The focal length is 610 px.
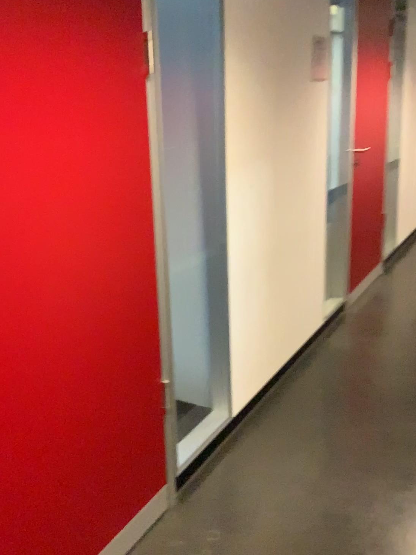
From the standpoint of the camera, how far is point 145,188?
6.18ft

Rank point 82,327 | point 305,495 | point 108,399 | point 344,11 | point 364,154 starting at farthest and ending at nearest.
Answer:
point 364,154 > point 344,11 > point 305,495 > point 108,399 > point 82,327

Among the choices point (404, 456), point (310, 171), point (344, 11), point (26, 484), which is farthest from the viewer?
point (344, 11)

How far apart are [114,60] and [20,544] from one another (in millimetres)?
1301

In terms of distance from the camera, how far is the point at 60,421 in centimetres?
165

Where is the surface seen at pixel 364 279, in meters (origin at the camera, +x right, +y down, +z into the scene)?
(1.17, 0.01, 4.59)

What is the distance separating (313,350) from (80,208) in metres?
2.22

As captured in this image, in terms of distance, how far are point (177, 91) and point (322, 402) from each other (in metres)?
1.59

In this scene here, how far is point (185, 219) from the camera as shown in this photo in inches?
101

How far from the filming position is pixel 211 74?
2.26 metres

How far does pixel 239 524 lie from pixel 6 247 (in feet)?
4.31

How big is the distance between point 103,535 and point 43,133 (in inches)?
48.2

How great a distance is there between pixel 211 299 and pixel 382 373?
1188 millimetres

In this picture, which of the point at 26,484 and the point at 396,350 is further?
the point at 396,350

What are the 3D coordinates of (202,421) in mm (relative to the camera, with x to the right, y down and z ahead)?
(-24, 625, 2689)

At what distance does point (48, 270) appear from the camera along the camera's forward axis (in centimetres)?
153

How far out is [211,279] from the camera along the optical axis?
2.53m

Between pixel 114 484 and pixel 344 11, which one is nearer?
pixel 114 484

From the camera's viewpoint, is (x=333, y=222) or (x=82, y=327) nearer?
(x=82, y=327)

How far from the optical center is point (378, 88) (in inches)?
170

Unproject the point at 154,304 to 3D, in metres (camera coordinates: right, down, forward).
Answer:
(-0.18, 0.09, 2.00)

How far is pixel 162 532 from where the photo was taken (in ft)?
6.94

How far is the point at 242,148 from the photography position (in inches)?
96.4
